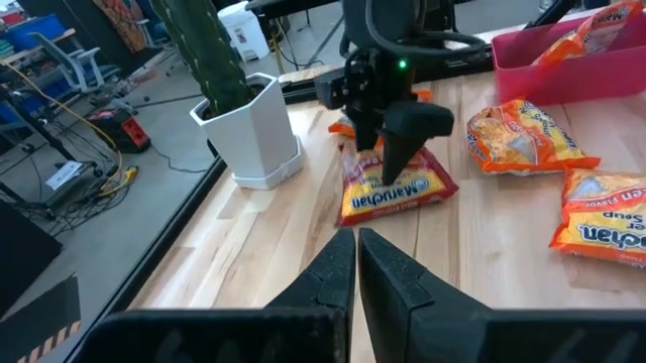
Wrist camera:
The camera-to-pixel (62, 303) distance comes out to six feet.
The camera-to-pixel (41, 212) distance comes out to eight feet.
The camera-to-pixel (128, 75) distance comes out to seventeen feet.
